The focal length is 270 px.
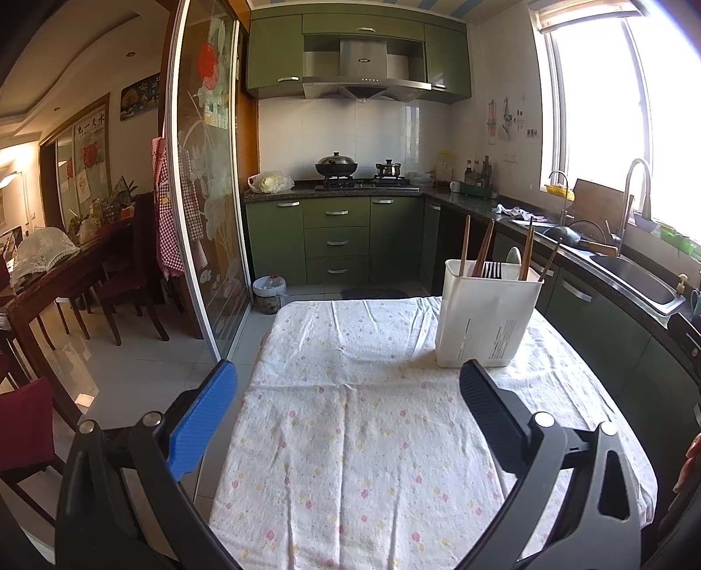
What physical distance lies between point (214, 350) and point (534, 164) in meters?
2.12

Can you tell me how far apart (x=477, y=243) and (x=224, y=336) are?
1.41 metres

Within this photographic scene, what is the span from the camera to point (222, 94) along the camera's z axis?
1168 millimetres

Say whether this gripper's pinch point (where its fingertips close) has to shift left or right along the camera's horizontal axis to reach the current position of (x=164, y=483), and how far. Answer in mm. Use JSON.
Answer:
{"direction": "left", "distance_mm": 46}

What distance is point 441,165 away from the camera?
2.19m

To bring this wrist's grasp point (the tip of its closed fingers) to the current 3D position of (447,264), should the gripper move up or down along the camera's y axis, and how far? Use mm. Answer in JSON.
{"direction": "up", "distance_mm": 68}

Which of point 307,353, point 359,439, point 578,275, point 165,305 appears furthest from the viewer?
point 165,305

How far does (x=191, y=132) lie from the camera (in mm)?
902

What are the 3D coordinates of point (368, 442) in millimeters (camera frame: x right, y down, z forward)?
(24, 184, 283)

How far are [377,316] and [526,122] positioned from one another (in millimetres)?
1720

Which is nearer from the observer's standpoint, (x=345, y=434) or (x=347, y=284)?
(x=345, y=434)

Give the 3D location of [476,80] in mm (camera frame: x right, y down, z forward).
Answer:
(1050, -1704, 1533)

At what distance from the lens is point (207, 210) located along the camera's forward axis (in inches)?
46.43

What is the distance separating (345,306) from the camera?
57.2 centimetres

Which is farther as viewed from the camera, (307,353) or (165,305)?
(165,305)

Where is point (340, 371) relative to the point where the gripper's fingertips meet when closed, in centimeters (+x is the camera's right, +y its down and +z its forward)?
(-1.2, 9.1, 26.6)

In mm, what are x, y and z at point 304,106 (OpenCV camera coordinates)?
(-371, -1552, 1913)

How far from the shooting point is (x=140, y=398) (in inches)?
42.16

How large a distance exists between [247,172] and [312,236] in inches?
29.44

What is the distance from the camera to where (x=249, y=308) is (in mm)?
1882

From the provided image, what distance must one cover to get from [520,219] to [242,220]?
67.04 inches

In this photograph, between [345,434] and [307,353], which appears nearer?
[345,434]

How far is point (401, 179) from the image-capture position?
1988 millimetres

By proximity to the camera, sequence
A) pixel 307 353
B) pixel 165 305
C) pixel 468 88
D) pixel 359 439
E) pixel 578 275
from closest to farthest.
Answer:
pixel 359 439 < pixel 307 353 < pixel 578 275 < pixel 468 88 < pixel 165 305

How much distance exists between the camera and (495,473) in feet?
0.73

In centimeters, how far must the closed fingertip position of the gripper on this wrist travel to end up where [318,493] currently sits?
20.5

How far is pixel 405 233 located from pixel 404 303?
1.48 metres
